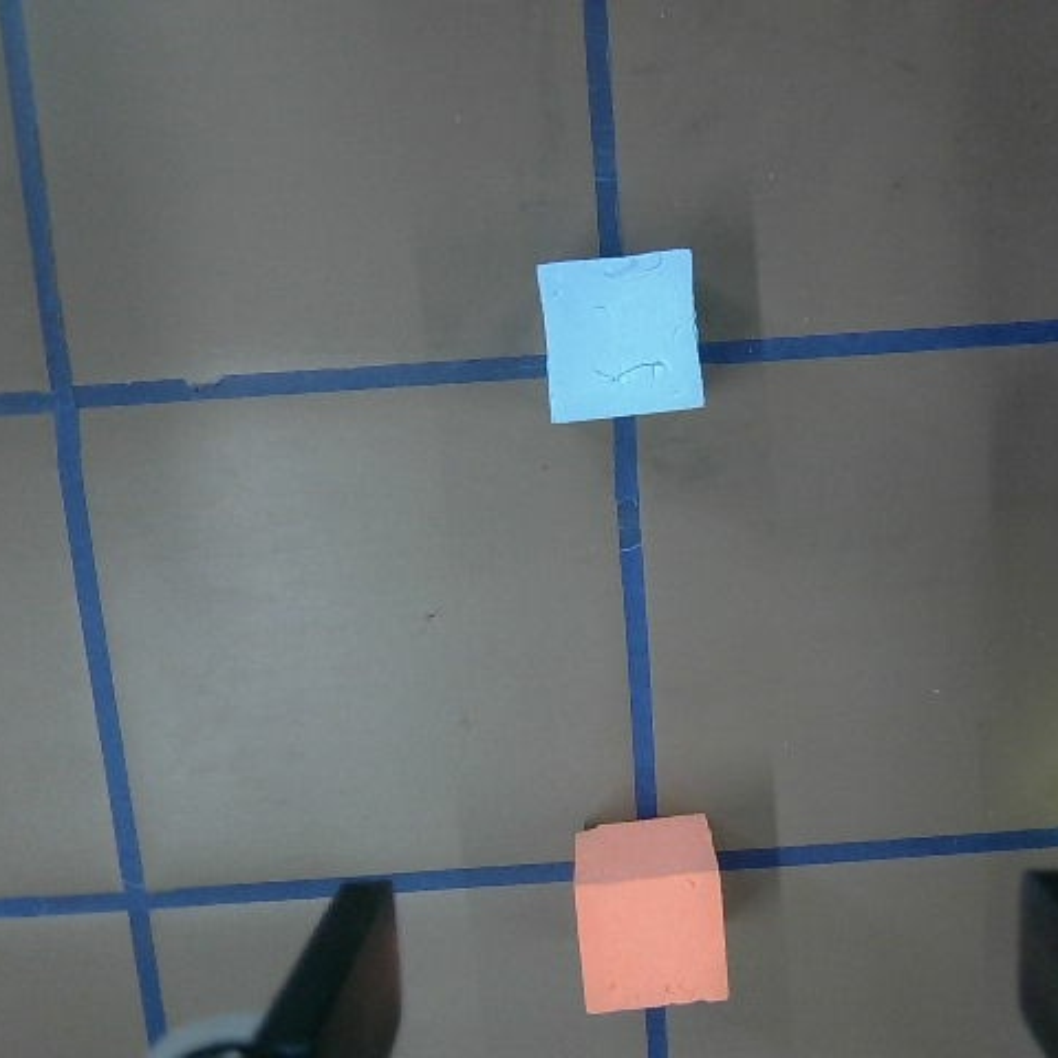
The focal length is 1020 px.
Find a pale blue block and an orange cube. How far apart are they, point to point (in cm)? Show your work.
Pale blue block: pixel (618, 314), depth ≈ 39.0 cm
Orange cube: pixel (649, 898), depth ≈ 42.7 cm
Difference in the image plane ≈ 23.8 cm
Depth difference = 42.7 - 39.0 = 3.7 cm
Distance = √(difference in the image plane² + depth difference²) = √(23.8² + 3.7²) = 24.1 cm
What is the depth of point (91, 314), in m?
0.444
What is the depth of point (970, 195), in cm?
44.1
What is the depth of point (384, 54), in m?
0.428
